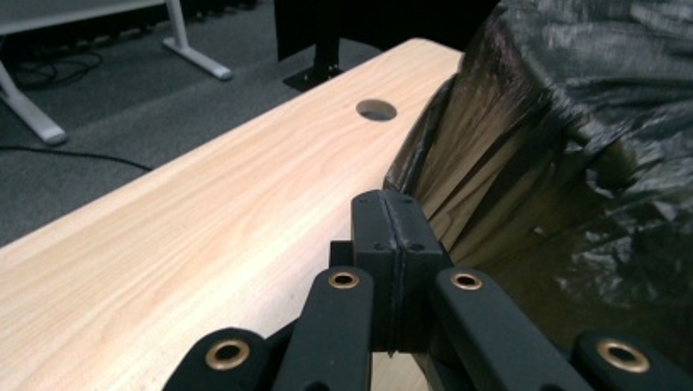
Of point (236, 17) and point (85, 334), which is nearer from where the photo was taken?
point (85, 334)

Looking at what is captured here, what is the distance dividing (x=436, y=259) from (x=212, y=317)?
204mm

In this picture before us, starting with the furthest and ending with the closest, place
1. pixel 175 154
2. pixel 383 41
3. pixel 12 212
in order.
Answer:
pixel 383 41 → pixel 175 154 → pixel 12 212

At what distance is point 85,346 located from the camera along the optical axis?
21.9 centimetres

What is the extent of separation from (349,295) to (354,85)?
44.6 centimetres

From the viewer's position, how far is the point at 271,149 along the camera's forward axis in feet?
1.212

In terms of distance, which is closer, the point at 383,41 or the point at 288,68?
the point at 383,41

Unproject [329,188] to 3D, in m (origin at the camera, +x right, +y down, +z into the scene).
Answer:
(-0.015, -0.006, 0.338)

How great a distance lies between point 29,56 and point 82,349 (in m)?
2.063

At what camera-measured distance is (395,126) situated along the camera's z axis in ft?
1.384

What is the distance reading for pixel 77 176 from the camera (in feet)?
3.866

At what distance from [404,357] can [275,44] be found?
6.730ft

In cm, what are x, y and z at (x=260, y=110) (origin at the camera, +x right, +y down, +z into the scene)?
(-36.2, -35.6, 154.0)

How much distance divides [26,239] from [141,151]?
1.153m

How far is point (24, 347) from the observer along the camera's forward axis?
21.6 centimetres

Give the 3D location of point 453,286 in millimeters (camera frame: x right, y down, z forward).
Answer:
(20, 17, 69)

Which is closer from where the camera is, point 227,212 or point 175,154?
point 227,212

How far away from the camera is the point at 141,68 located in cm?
170.0

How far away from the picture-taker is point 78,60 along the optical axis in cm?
169.3

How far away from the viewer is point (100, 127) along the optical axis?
1362mm

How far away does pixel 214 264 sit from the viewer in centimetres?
26.9

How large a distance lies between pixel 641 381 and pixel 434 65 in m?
0.557

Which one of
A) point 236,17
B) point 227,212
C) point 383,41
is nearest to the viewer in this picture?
point 227,212
